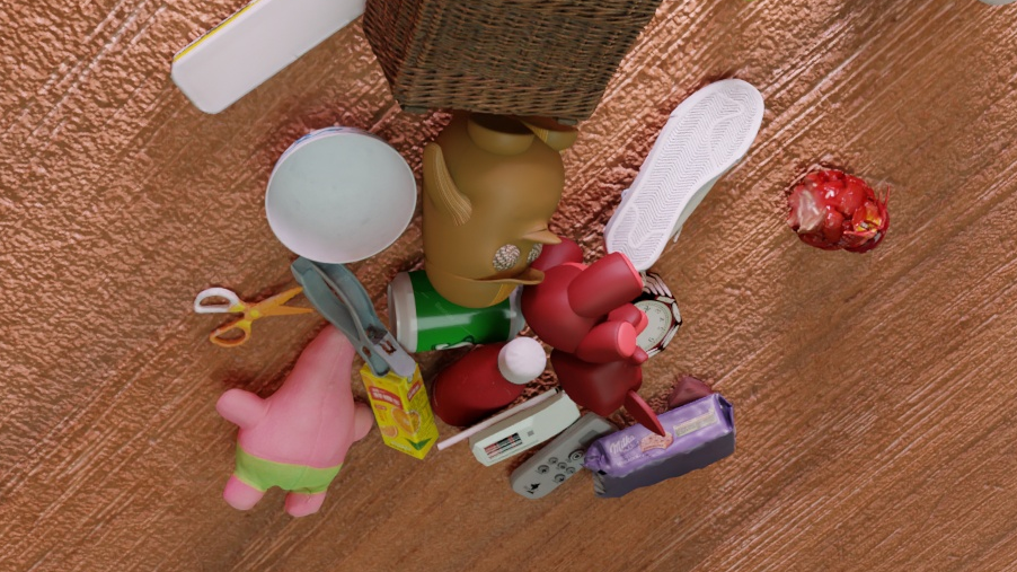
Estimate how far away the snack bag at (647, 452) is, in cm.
132.4
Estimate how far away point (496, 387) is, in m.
1.081
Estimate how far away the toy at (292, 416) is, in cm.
115.7
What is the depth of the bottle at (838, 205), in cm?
118.3
